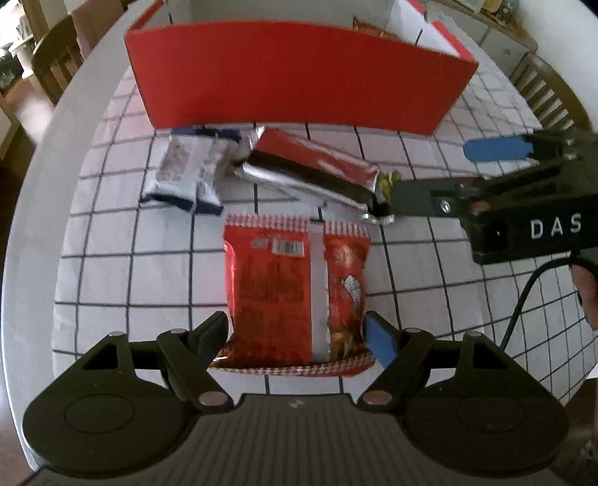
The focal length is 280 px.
1. If you measured straight from pixel (144,423) to pixel (353,457) with a ruler, what would you get, in mm? Just the number.
44
2. Tell me how far into the scene pixel (121,319) sits, measured from the camera. Report lengths in mm. Just the number.
164
3. I want to know how far pixel (156,307) is from the camera. Report lengths in mm. Just the number.
171
